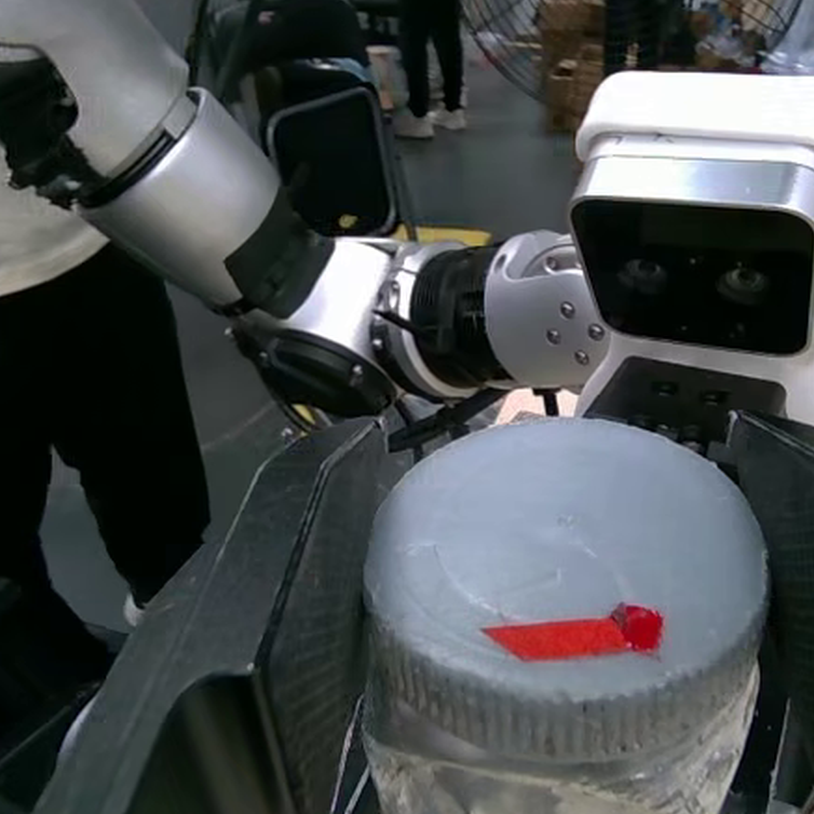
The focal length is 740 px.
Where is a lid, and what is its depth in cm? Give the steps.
Location: (550, 520)
Endpoints: (366, 589), (766, 589)
Apparent size = 766 - 366 = 400 px
Physical size ≈ 4.4 cm
Distance = focal length · physical size / apparent size = 740 · 4.4 / 400 = 8.1 cm
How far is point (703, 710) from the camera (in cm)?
7.4
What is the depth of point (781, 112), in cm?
11.6
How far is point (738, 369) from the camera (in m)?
0.15
